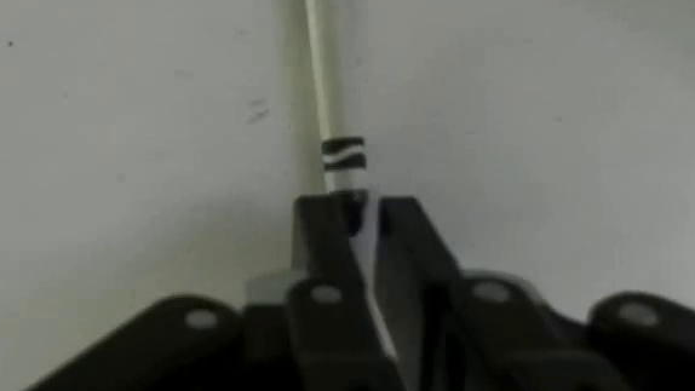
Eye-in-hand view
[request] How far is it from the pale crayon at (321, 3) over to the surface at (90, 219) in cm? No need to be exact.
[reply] 7 cm.
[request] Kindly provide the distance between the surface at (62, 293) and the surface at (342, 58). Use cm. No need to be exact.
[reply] 8 cm.
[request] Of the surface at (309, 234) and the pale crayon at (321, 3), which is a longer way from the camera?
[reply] The pale crayon at (321, 3).
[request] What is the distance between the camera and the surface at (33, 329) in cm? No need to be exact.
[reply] 20 cm.
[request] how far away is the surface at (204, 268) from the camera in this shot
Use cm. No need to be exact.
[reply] 19 cm.
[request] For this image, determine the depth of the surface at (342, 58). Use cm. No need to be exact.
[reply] 19 cm.
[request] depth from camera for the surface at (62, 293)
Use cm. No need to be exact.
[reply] 20 cm.
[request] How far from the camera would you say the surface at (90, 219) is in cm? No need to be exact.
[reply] 20 cm.
